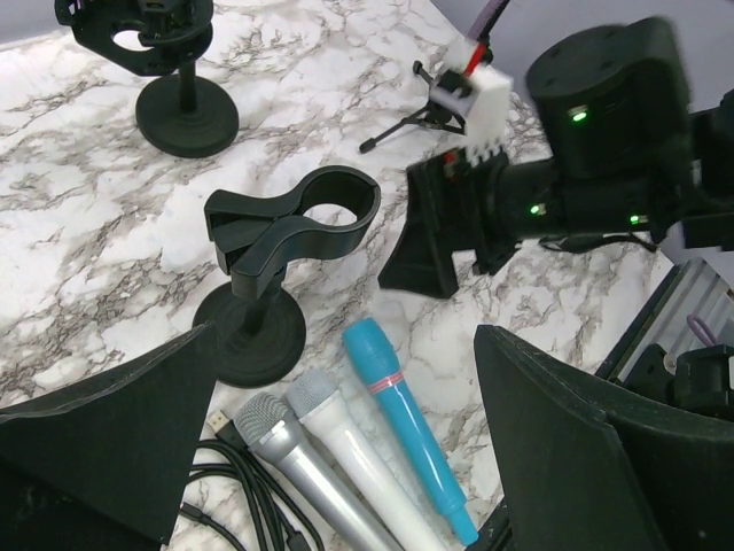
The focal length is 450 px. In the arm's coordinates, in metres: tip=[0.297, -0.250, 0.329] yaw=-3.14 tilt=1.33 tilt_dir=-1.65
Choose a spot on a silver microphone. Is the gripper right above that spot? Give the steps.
Silver microphone: pixel (268, 425)
Where the gripper would land: (265, 432)
Error right in the picture ≈ 0.002 m
Error up in the picture ≈ 0.006 m
Picture right, in the arm's axes = (cos(yaw), sin(yaw)) = (cos(-3.14), sin(-3.14)) = (-1.000, -0.002)
Picture up, in the arm's axes = (-sin(yaw), cos(yaw)) = (0.002, -1.000)
Move = error right × picture right + error up × picture up = 0.002 × (-1.000, -0.002) + 0.006 × (0.002, -1.000) = (-0.002, -0.006) m
Goal = tip + move = (0.297, -0.250) + (-0.002, -0.006) = (0.295, -0.256) m
Distance to move = √((-0.002)² + (-0.006)²) = 0.006 m
Lined up (within 0.02 m)? 0.006 < 0.02, so yes
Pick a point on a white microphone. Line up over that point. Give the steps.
White microphone: pixel (314, 396)
Where the gripper would land: (265, 432)
Error right in the picture ≈ 0.040 m
Error up in the picture ≈ 0.033 m
Picture right, in the arm's axes = (cos(yaw), sin(yaw)) = (cos(-3.14), sin(-3.14)) = (-1.000, -0.002)
Picture up, in the arm's axes = (-sin(yaw), cos(yaw)) = (0.002, -1.000)
Move = error right × picture right + error up × picture up = 0.040 × (-1.000, -0.002) + 0.033 × (0.002, -1.000) = (-0.040, -0.033) m
Goal = tip + move = (0.297, -0.250) + (-0.040, -0.033) = (0.257, -0.283) m
Distance to move = √((-0.040)² + (-0.033)²) = 0.052 m
Lined up before moving (within 0.02 m)? 0.052 ≥ 0.02, so no
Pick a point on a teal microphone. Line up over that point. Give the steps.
Teal microphone: pixel (371, 350)
Where the gripper would land: (265, 432)
Error right in the picture ≈ 0.093 m
Error up in the picture ≈ 0.080 m
Picture right, in the arm's axes = (cos(yaw), sin(yaw)) = (cos(-3.14), sin(-3.14)) = (-1.000, -0.002)
Picture up, in the arm's axes = (-sin(yaw), cos(yaw)) = (0.002, -1.000)
Move = error right × picture right + error up × picture up = 0.093 × (-1.000, -0.002) + 0.080 × (0.002, -1.000) = (-0.093, -0.080) m
Goal = tip + move = (0.297, -0.250) + (-0.093, -0.080) = (0.204, -0.330) m
Distance to move = √((-0.093)² + (-0.080)²) = 0.123 m
Lined up before moving (within 0.02 m)? 0.123 ≥ 0.02, so no
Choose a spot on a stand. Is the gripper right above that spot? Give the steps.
Stand: pixel (258, 235)
Where the gripper would land: (265, 432)
Error right in the picture ≈ -0.031 m
Error up in the picture ≈ 0.075 m
Picture right, in the arm's axes = (cos(yaw), sin(yaw)) = (cos(-3.14), sin(-3.14)) = (-1.000, -0.002)
Picture up, in the arm's axes = (-sin(yaw), cos(yaw)) = (0.002, -1.000)
Move = error right × picture right + error up × picture up = -0.031 × (-1.000, -0.002) + 0.075 × (0.002, -1.000) = (0.031, -0.075) m
Goal = tip + move = (0.297, -0.250) + (0.031, -0.075) = (0.328, -0.325) m
Distance to move = √(0.031² + (-0.075)²) = 0.081 m
Lined up (within 0.02 m)? 0.081 ≥ 0.02, so no
